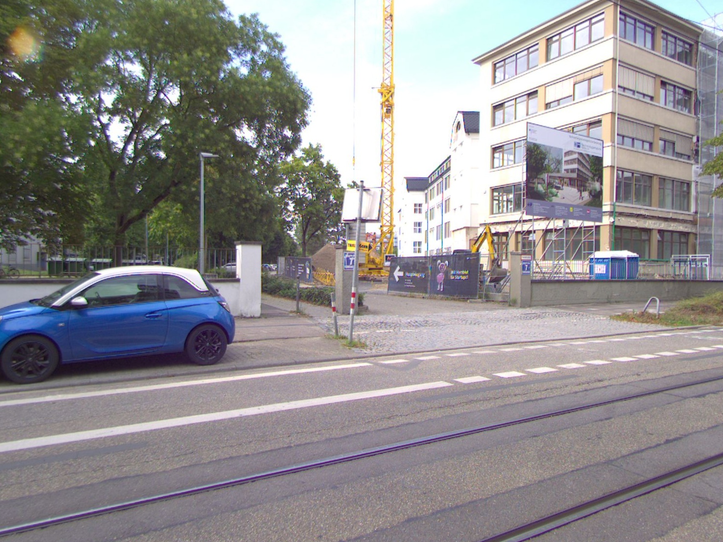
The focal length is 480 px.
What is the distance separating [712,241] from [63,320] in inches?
1924

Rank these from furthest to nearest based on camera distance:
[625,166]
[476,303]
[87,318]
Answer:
[625,166] → [476,303] → [87,318]

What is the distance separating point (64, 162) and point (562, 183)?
18505 mm

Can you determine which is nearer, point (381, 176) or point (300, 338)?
point (300, 338)

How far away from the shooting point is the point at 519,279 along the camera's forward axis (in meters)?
17.9

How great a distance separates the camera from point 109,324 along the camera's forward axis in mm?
6569

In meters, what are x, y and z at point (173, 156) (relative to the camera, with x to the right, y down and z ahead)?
(-6.46, -3.78, 16.15)

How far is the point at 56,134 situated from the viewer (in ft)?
47.6

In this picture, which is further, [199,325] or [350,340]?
[350,340]

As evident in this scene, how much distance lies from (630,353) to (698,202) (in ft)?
145

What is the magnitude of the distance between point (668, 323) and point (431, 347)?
9.11 m

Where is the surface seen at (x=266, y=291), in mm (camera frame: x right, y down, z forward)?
(-4050, 823, 20146)

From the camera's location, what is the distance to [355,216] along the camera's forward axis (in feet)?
30.9

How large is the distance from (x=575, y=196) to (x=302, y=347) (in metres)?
16.4

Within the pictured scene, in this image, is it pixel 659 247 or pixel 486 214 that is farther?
pixel 486 214

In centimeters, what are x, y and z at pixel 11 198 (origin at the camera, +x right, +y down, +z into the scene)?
(-1204, -241, 1598)

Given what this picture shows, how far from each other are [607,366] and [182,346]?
646 centimetres

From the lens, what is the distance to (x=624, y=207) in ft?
123

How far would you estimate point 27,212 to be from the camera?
1598cm

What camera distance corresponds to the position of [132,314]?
22.1 ft

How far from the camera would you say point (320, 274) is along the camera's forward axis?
4092 centimetres

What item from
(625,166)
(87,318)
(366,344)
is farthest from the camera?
(625,166)

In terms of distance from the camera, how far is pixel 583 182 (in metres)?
21.0
